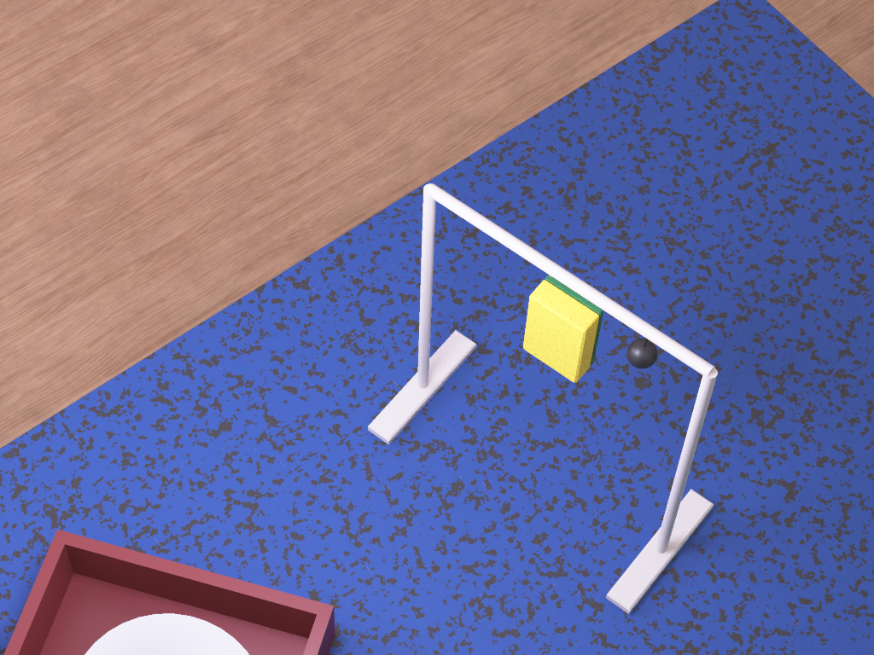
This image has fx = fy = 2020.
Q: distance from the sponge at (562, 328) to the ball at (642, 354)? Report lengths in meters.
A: 0.08
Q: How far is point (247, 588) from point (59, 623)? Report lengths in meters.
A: 0.21
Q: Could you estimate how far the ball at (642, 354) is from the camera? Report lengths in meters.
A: 1.88
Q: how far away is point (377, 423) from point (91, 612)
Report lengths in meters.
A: 0.37
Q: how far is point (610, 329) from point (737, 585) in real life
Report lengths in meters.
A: 0.34
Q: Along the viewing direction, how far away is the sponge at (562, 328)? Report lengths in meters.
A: 1.89
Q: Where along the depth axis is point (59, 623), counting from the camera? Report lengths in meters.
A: 2.11
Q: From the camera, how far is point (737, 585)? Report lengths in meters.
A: 2.15
